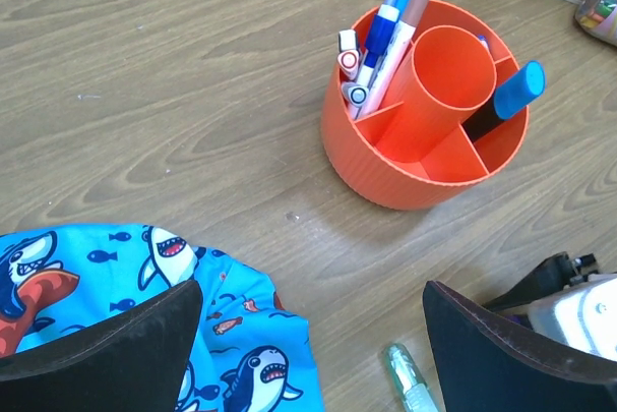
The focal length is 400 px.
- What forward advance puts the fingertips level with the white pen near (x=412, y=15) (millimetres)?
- The white pen near (x=412, y=15) is 204 mm ahead.
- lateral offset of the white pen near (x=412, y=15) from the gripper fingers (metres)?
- Probably 0.063 m to the right.
